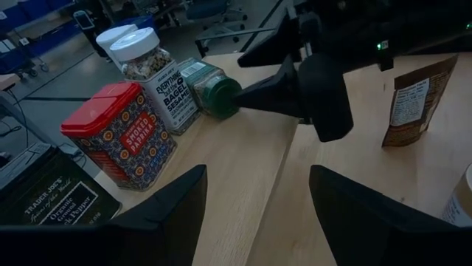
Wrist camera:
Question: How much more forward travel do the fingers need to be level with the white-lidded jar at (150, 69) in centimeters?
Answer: 13.4

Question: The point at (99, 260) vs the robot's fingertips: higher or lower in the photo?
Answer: Lower.

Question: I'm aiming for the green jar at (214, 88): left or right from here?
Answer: left

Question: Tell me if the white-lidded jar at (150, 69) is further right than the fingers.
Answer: No.

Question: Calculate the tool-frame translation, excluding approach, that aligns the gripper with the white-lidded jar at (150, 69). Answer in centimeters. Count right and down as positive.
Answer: [-9.3, -3.7]

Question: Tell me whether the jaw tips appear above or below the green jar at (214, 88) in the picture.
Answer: Below.

